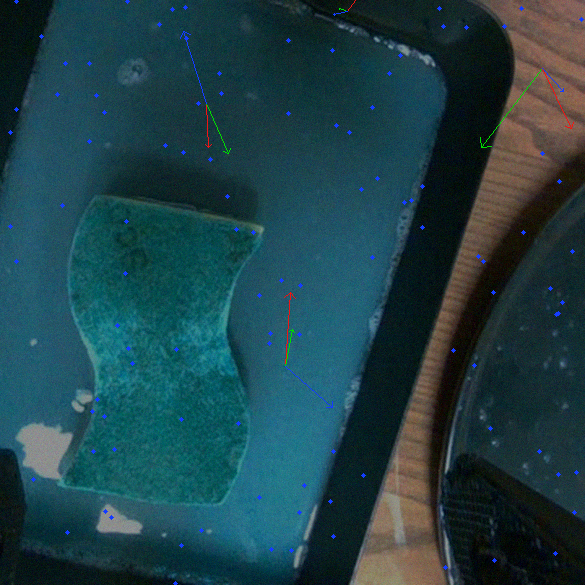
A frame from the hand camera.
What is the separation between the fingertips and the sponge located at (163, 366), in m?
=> 0.110 m
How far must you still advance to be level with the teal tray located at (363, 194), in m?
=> 0.160 m
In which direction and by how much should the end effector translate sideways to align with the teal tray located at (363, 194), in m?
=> 0.058 m right
